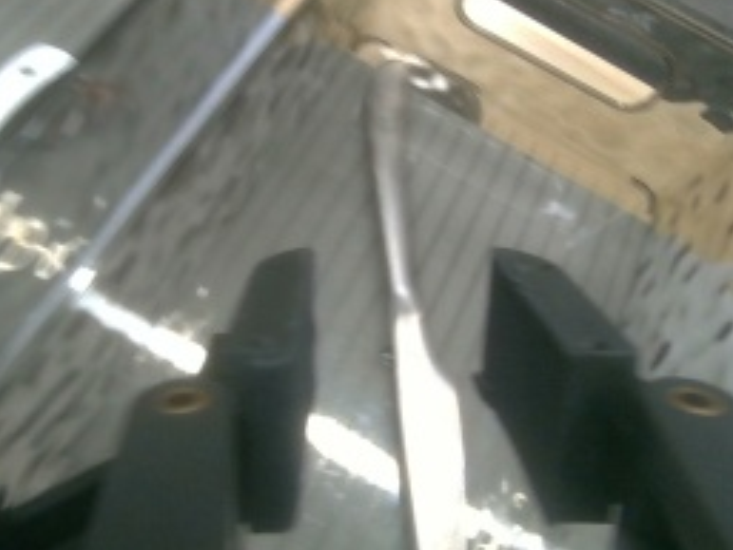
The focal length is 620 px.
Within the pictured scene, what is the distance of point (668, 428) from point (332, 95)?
21.0 centimetres

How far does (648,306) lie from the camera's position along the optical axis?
233mm

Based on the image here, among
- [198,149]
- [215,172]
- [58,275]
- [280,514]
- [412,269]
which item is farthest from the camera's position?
[412,269]

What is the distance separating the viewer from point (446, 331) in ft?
0.746

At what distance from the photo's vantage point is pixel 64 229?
185 millimetres

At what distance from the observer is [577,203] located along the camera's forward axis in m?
0.262

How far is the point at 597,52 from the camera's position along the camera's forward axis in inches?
9.19

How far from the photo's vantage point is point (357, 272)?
0.228 m

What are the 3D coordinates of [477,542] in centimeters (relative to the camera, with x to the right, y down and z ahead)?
(3.6, 8.6, 20.3)

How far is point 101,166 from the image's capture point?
187mm

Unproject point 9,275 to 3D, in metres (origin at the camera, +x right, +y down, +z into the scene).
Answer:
(-0.100, 0.000, 0.169)

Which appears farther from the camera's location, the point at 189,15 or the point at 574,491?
the point at 189,15

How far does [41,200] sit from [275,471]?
5.00 inches

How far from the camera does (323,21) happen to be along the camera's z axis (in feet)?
0.654

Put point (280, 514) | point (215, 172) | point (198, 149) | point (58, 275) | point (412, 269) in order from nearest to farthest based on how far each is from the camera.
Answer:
point (280, 514)
point (198, 149)
point (215, 172)
point (58, 275)
point (412, 269)

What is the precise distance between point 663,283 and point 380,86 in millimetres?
134

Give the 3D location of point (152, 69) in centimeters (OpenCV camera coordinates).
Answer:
(-6.6, -6.3, 18.6)

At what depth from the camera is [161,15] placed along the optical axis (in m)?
0.174

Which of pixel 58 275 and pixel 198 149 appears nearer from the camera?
pixel 198 149

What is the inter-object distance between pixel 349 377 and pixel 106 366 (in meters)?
0.079

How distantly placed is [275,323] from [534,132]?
21.5cm

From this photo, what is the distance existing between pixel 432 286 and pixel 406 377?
1.49 inches

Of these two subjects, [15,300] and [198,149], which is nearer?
[198,149]
